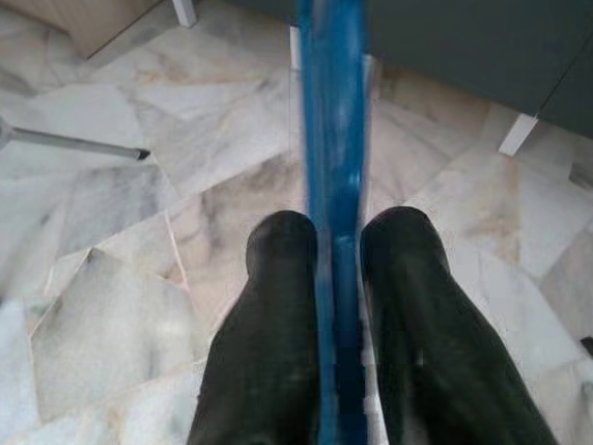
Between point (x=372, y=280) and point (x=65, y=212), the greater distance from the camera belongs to point (x=65, y=212).
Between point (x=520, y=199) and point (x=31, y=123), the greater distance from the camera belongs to point (x=31, y=123).
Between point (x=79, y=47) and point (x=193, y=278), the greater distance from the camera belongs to point (x=79, y=47).
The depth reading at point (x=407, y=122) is 98.6 centimeters.
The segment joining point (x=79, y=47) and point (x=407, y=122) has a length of 87.6 centimeters.
